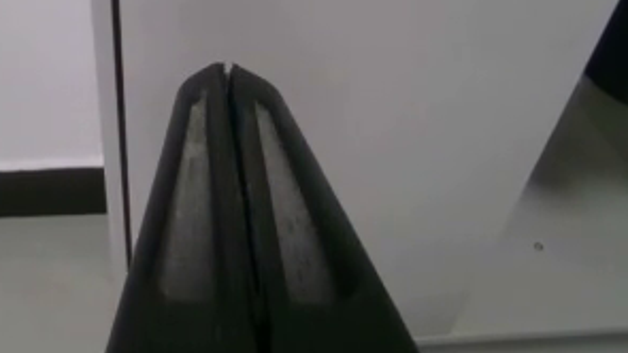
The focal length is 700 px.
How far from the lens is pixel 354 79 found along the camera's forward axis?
0.359 m

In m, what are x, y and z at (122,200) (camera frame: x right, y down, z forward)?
(-0.103, 0.014, 0.367)

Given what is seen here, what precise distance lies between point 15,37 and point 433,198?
40.9 centimetres

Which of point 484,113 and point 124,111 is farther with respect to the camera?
point 484,113

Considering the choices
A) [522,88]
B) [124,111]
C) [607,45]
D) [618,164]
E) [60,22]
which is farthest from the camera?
[618,164]

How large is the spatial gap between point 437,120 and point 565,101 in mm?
71

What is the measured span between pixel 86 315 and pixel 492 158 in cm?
46.1

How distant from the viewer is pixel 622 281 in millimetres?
674

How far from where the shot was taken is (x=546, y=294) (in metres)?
0.651

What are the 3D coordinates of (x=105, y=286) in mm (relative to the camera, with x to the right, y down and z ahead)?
(-223, 118, 731)

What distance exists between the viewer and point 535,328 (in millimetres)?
625

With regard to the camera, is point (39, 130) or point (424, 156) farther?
point (39, 130)

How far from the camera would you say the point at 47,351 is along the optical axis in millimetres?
675

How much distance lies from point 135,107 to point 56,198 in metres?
0.478

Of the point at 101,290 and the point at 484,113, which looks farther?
the point at 101,290

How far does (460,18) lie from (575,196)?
433mm

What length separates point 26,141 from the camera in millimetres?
705

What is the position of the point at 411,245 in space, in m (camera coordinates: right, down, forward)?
(0.061, 0.044, 0.482)

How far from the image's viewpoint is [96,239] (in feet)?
2.516

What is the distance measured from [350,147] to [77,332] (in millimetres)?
432

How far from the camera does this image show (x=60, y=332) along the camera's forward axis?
69.0cm

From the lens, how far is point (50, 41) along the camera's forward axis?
0.624 meters

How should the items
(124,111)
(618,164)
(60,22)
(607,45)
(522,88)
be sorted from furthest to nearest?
(618,164), (60,22), (607,45), (522,88), (124,111)
